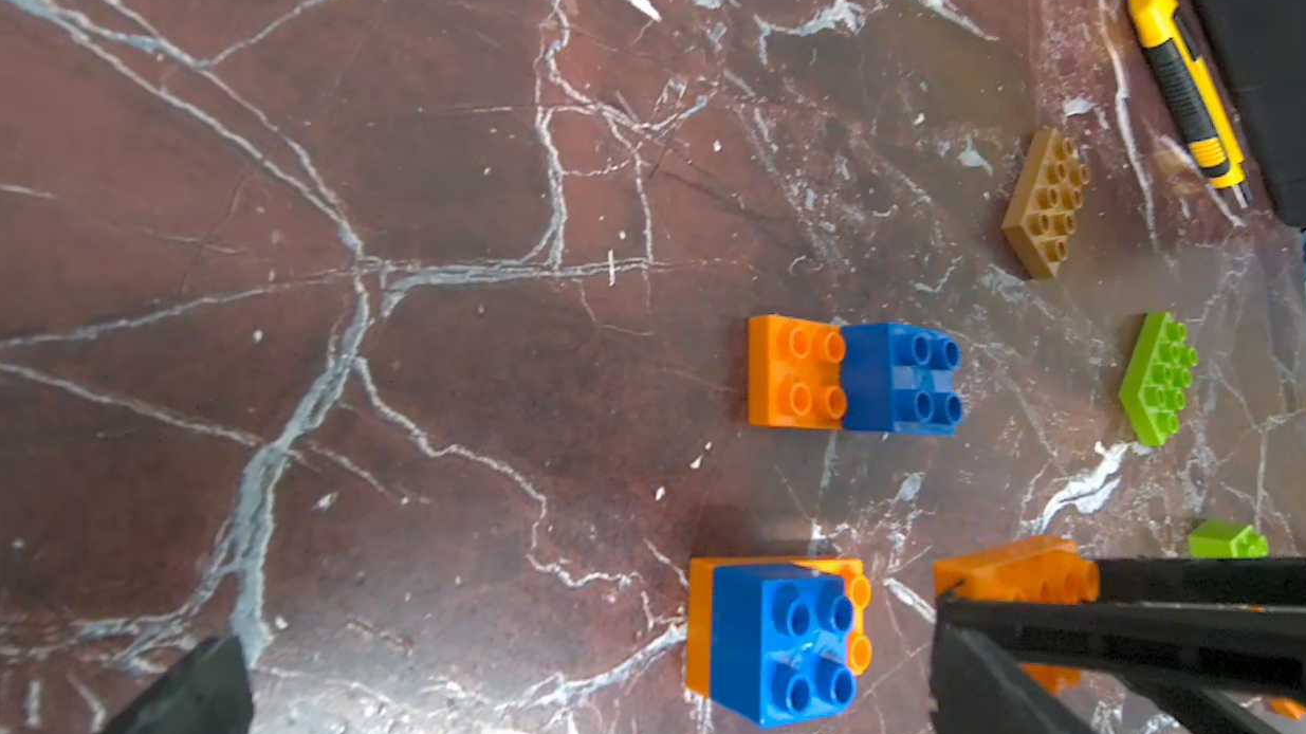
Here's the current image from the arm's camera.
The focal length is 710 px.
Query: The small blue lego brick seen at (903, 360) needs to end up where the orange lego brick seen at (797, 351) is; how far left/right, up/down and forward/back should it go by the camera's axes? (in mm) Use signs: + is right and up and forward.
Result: (-32, 2, 1)
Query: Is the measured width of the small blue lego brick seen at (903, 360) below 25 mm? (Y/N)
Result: N
